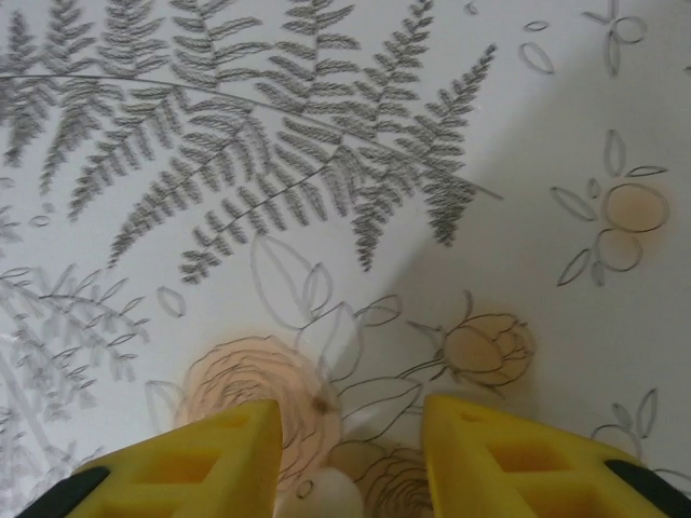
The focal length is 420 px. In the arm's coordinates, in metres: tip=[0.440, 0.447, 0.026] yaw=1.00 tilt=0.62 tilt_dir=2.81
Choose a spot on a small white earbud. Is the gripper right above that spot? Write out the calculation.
Small white earbud: pixel (324, 499)
Going straight down, the gripper lands at: (356, 416)
Gap right in the image ≈ -0.006 m
Gap up in the image ≈ -0.016 m
Image right, in the arm's axes = (cos(yaw), sin(yaw)) = (cos(1.00), sin(1.00)) = (0.540, 0.841)
Image up, in the arm's axes = (-sin(yaw), cos(yaw)) = (-0.841, 0.540)
Move = gap right × image right + gap up × image up = -0.006 × (0.540, 0.841) + (-0.016) × (-0.841, 0.540) = (0.010, -0.014) m
Goal = tip + move = (0.440, 0.447) + (0.010, -0.014) = (0.450, 0.433) m
Distance to move = √(0.010² + (-0.014)²) = 0.017 m
Lined up (within 0.02 m)? 0.017 < 0.02, so yes
